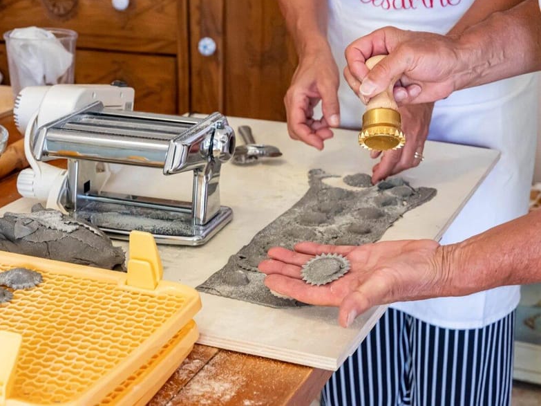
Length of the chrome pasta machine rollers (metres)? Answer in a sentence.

It measures roughly 0.31 meters.

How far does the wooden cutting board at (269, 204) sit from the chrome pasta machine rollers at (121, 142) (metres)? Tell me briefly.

Best guess: 0.26 meters.

